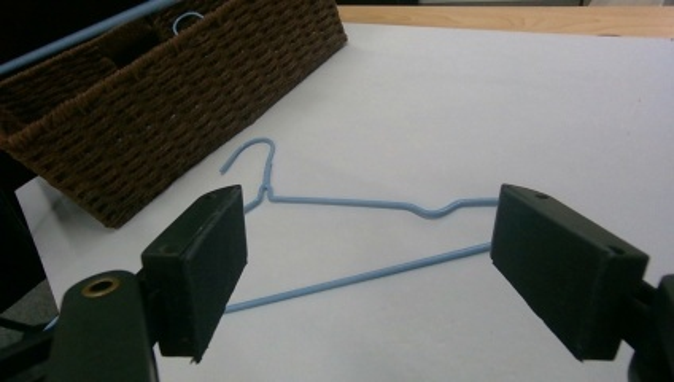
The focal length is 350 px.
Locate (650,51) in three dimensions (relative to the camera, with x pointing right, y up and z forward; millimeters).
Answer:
(267, 118, 292)

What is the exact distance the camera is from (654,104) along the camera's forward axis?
25.4 cm

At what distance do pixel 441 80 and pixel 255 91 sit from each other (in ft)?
0.684

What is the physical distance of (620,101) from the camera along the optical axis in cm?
26.6

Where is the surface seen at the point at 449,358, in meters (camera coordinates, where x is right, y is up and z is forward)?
(0.061, -0.091, 0.186)

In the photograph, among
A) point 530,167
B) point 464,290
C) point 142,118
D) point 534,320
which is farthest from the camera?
point 142,118

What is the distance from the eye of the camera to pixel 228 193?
92 mm

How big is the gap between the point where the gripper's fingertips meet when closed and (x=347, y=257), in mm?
144

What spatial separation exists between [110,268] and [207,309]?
0.311m

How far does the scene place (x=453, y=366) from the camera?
183mm

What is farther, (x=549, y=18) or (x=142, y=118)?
(x=549, y=18)

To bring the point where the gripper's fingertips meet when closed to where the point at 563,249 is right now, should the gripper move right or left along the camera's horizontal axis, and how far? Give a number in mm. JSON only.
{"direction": "right", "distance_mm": 40}

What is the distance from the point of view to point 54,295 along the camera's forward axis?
319 mm

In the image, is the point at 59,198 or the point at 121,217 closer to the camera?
the point at 121,217

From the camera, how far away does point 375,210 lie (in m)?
0.270

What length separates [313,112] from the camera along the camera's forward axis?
0.389 meters

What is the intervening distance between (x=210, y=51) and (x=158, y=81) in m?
0.062

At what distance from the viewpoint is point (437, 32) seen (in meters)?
0.423

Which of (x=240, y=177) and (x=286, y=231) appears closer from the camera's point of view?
(x=286, y=231)

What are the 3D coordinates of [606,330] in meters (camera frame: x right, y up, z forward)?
(0.053, -0.028, 0.067)

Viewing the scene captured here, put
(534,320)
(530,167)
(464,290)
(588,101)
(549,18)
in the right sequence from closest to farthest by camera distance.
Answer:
1. (534,320)
2. (464,290)
3. (530,167)
4. (588,101)
5. (549,18)

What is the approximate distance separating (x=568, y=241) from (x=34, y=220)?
1.771ft

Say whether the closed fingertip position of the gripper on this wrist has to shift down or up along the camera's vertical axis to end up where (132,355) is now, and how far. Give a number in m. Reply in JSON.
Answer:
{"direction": "down", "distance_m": 0.017}

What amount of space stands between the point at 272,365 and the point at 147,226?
0.696 ft

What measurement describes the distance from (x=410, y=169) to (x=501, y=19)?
28.6 cm

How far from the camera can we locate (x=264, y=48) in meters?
0.393

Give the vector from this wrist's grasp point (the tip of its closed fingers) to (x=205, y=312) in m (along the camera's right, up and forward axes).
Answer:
(-0.036, -0.019, -0.039)
